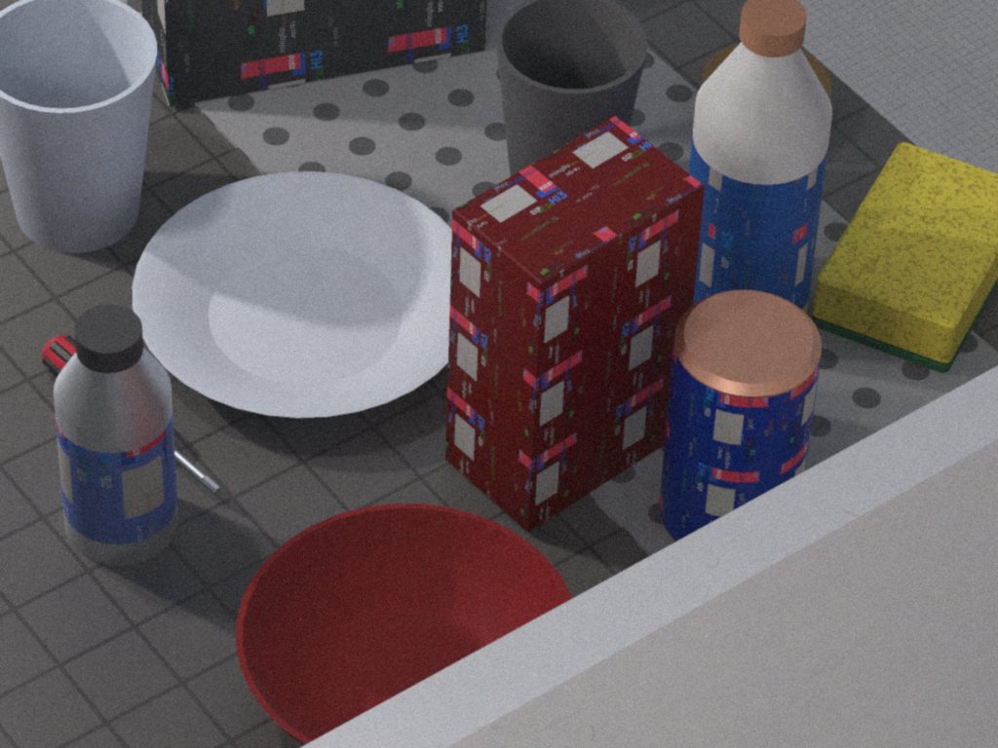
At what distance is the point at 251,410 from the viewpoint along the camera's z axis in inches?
69.16

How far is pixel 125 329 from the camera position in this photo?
64.64 inches

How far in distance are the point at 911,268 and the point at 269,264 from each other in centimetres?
31.7

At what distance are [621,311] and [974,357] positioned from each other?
232 millimetres

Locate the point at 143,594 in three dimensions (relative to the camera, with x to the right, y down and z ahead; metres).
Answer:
(-0.163, 0.101, 1.708)

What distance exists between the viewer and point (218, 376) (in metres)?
1.783

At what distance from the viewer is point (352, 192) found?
73.39 inches

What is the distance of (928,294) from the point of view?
1.803m

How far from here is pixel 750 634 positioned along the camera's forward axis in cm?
95.6

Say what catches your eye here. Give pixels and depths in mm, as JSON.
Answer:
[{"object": "bottle", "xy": [115, 441], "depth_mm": 1657}]

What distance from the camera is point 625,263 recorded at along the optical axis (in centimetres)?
165.3

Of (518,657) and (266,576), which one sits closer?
(518,657)

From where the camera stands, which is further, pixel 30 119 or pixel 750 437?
pixel 30 119

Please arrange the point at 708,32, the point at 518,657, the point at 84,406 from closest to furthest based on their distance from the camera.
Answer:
the point at 518,657 → the point at 84,406 → the point at 708,32

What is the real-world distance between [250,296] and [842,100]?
1.123ft

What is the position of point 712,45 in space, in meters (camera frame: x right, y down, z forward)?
(0.114, -0.175, 1.979)

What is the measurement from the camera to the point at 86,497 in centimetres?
168.9

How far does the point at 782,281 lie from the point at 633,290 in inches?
5.53
